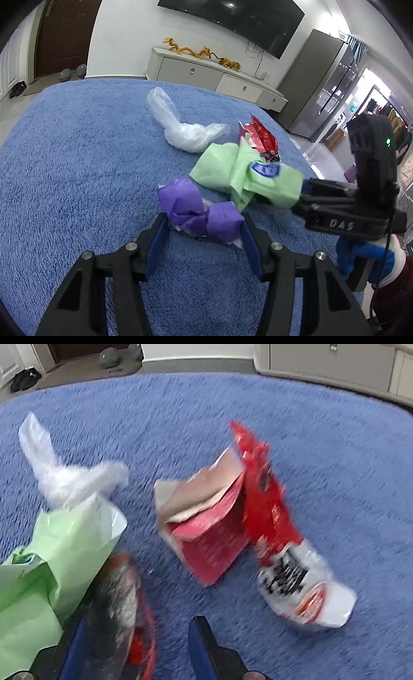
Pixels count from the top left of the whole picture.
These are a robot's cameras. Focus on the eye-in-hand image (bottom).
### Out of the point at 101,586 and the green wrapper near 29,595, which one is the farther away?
the point at 101,586

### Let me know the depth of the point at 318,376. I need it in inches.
43.7 inches

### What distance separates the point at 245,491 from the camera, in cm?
13.4 centimetres

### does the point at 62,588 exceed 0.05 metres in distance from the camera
yes

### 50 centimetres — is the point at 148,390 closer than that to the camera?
yes

